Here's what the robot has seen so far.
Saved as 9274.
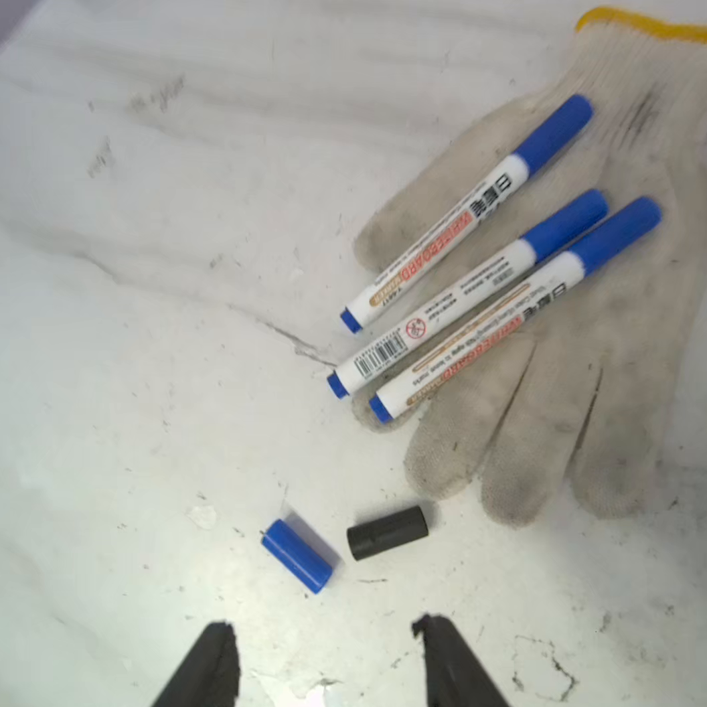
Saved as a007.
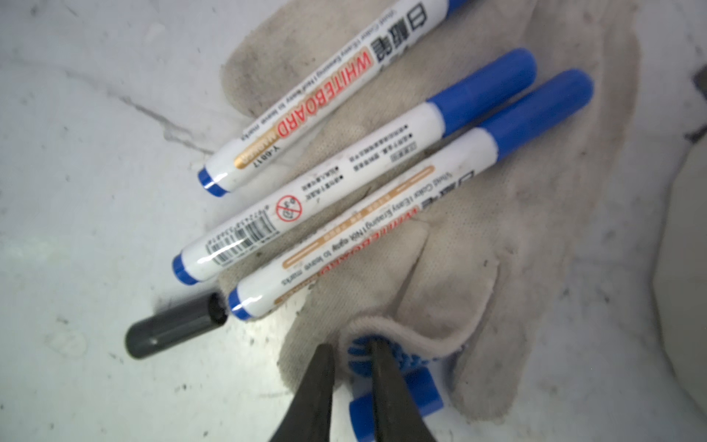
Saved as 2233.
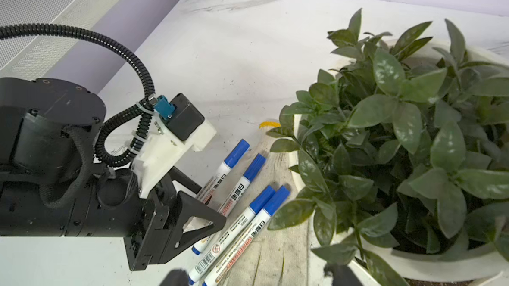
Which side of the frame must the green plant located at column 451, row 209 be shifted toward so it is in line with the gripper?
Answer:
left
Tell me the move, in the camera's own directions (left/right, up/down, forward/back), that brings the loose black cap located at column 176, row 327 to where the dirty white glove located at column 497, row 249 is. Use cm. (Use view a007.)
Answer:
right by 12.2 / up by 2.8 / back by 0.2
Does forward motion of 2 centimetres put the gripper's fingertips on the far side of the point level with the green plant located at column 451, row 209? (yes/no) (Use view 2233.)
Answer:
No
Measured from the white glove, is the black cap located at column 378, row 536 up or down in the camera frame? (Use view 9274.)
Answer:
down
